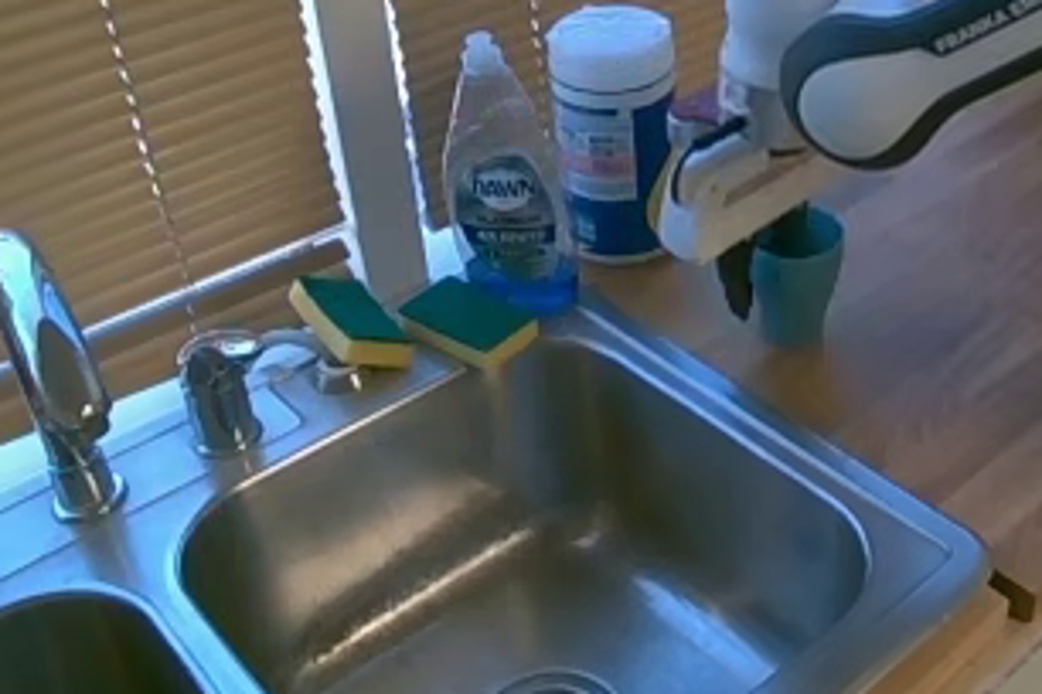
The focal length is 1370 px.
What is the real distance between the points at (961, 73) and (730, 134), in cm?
21.3
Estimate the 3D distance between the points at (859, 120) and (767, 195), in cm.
20.1
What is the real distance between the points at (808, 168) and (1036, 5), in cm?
30.5
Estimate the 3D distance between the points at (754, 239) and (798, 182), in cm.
5.4
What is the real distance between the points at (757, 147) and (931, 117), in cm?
18.9
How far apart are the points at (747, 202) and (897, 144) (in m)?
0.19
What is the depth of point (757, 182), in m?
0.97
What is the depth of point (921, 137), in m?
0.80
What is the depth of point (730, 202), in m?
0.95
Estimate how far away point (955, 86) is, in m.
0.78
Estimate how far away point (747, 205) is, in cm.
97.4
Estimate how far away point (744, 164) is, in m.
0.95
